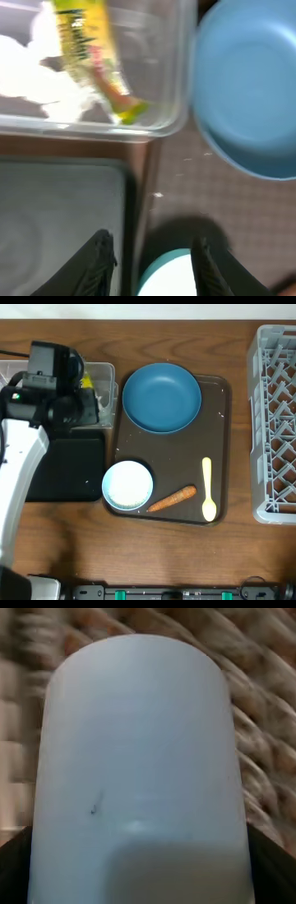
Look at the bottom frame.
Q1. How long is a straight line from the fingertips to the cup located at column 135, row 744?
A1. approximately 4.0cm

